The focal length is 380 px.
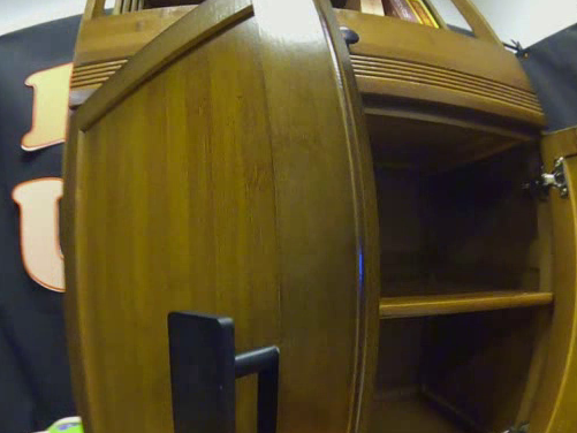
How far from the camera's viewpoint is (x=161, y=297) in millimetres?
209

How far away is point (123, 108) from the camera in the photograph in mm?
265

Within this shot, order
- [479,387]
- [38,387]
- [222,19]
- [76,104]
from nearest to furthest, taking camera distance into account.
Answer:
[222,19] < [76,104] < [479,387] < [38,387]

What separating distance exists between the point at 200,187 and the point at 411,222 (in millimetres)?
606

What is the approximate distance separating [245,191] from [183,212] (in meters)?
0.051

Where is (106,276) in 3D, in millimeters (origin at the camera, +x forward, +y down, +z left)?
(264, 52, 145)

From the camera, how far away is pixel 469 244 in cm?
60.0

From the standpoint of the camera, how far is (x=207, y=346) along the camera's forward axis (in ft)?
0.348

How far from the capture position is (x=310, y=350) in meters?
0.134

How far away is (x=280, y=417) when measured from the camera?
133 mm

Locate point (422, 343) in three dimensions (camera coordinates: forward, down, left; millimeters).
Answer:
(708, 284, -298)

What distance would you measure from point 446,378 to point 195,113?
27.39 inches

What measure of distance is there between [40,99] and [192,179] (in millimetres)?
912

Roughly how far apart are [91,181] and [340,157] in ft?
0.817

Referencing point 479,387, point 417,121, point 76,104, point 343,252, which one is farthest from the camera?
point 479,387

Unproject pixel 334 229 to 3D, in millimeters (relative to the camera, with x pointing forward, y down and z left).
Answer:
(137, 5, -17)

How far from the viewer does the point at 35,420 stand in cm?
70.5

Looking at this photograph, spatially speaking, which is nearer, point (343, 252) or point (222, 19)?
point (343, 252)

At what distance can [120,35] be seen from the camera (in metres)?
0.347

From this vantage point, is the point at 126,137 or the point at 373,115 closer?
the point at 126,137

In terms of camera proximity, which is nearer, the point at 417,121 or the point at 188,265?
the point at 188,265

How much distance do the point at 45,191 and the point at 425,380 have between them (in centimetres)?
100.3

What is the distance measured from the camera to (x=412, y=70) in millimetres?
380
